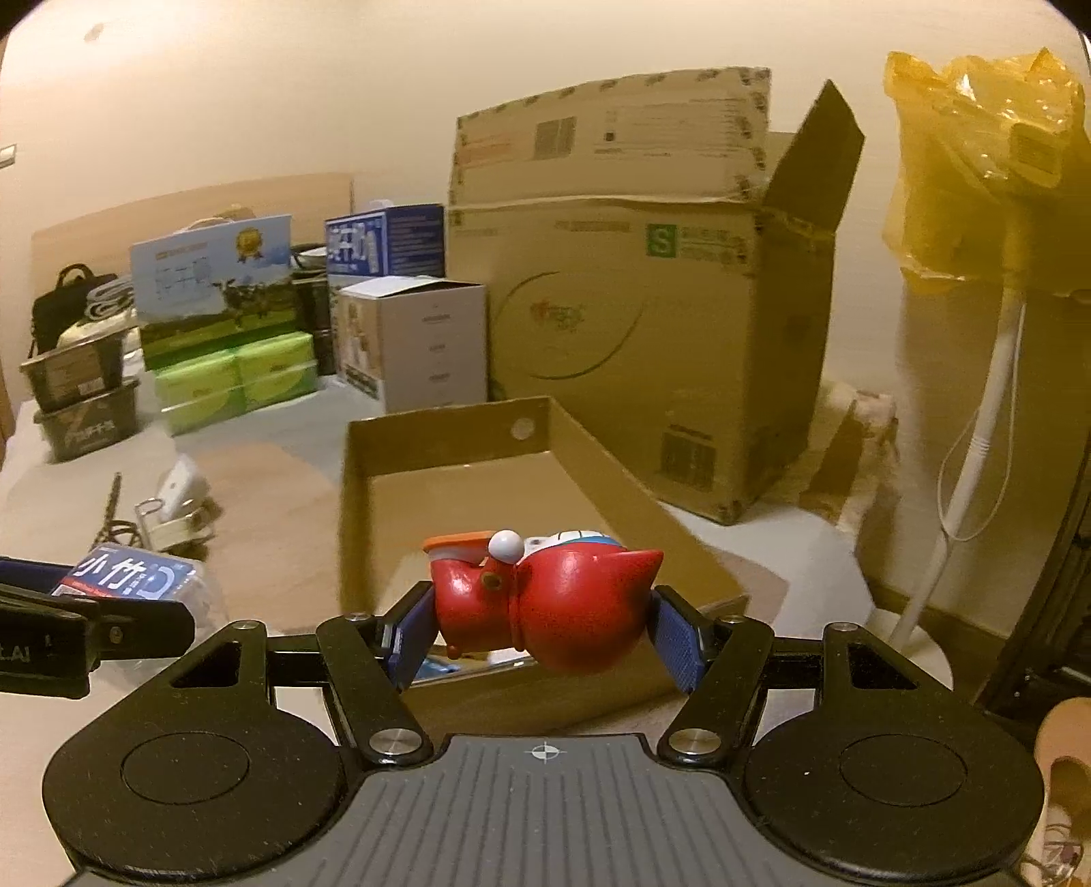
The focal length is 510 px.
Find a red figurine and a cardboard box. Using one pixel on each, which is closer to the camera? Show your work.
Red figurine: at (570, 598), depth ~ 11.8 cm
Cardboard box: at (649, 241), depth ~ 38.5 cm
Compare the depths: 11.8 < 38.5
Closer: red figurine
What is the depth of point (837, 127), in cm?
31.0
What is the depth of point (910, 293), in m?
0.693
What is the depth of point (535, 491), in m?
0.481
